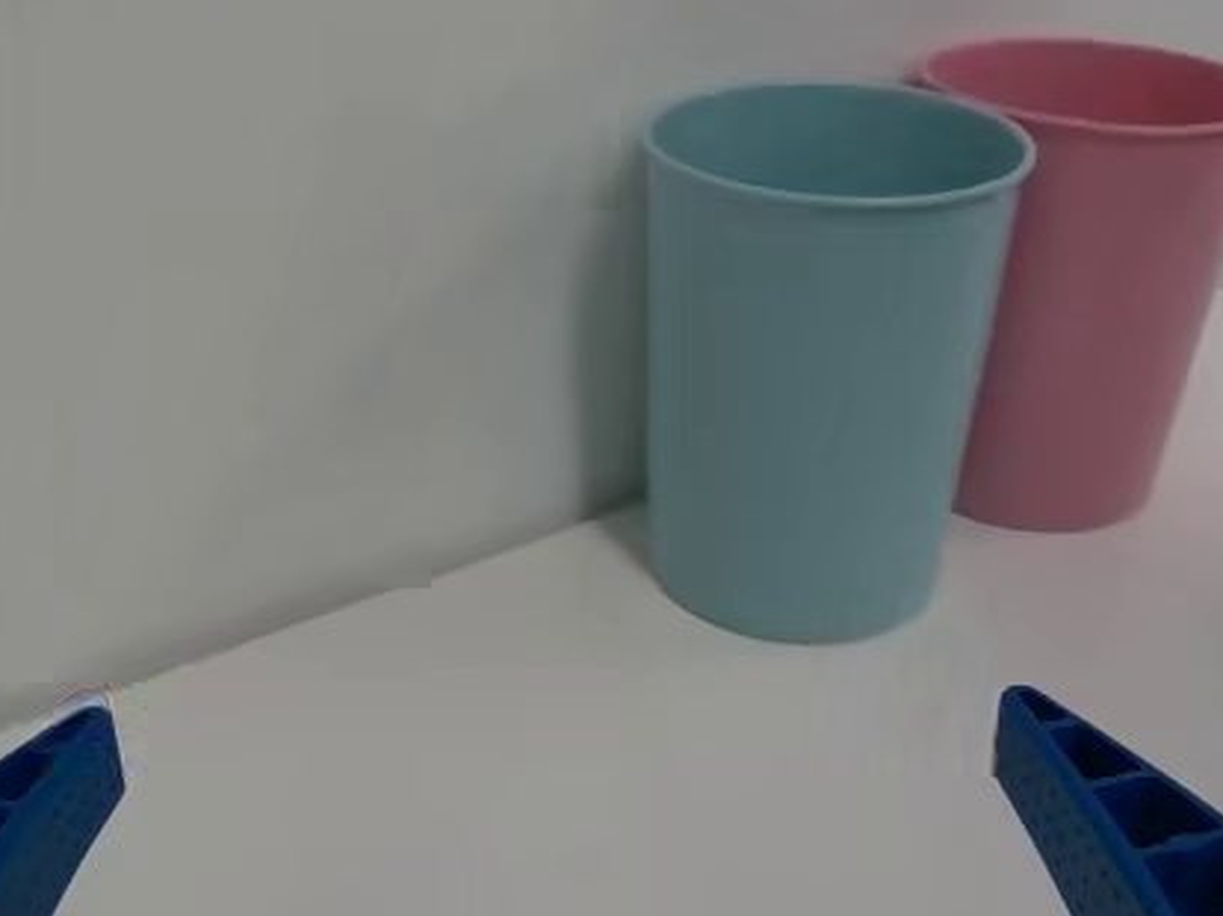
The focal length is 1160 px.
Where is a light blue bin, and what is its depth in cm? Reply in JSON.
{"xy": [822, 311], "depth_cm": 46.0}
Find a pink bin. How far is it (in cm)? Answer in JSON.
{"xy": [1126, 217], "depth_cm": 52.6}
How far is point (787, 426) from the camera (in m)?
0.49
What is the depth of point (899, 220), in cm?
43.7
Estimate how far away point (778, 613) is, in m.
0.54
